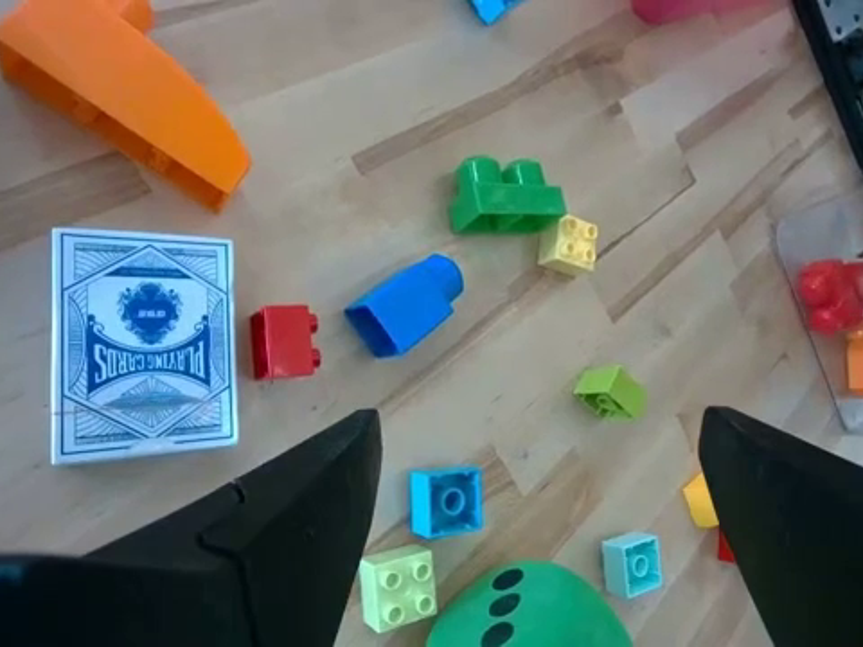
(1) What's the camera depth reading for the card deck?
[a] 14.0 cm
[b] 23.5 cm
Solution: b
(2) How long is the card deck, as best you can tell?
[a] 93.8 cm
[b] 43.1 cm
[c] 19.8 cm
[d] 9.1 cm
Solution: d
